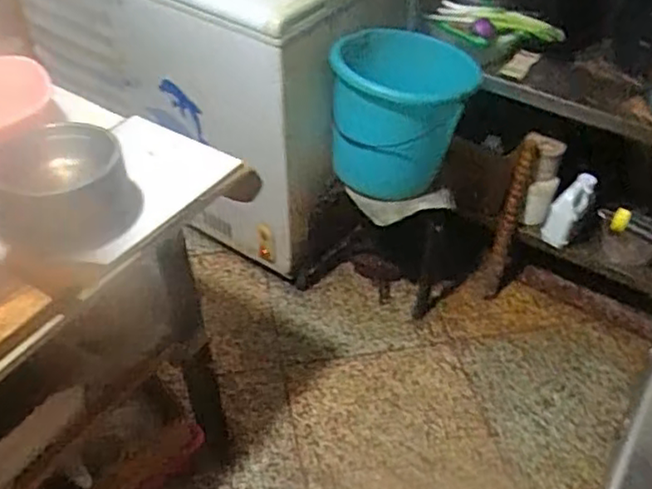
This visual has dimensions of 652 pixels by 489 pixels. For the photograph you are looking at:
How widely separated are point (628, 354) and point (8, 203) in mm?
1548

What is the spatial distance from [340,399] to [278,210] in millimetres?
527

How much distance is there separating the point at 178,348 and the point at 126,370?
107 millimetres

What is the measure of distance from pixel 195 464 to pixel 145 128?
0.78 metres

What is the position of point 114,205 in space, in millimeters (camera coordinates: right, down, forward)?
(-359, -66, 1128)

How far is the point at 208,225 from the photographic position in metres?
1.94

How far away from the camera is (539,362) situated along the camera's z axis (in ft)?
5.86

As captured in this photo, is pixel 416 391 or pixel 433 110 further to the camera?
pixel 416 391

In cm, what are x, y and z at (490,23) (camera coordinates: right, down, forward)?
(40.7, -54.7, 161.3)

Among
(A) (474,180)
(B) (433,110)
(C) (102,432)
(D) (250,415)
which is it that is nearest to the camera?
(C) (102,432)

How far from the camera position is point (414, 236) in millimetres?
1928

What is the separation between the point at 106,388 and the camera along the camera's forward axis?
1.27 metres

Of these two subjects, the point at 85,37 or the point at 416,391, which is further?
the point at 85,37

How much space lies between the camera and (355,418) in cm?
163.1

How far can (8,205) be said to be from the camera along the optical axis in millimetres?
1136

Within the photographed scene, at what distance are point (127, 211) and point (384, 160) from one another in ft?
2.25

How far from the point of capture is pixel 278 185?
174.7 centimetres

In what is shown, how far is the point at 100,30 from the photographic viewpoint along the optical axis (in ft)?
6.01

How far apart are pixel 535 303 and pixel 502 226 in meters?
0.26

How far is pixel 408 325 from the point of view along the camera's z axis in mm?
1853

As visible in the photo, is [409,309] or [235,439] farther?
[409,309]

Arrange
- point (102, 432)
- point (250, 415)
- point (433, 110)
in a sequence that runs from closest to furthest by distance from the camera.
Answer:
point (102, 432), point (433, 110), point (250, 415)

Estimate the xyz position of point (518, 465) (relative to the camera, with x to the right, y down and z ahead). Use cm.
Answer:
(46.2, 52.9, 158.4)
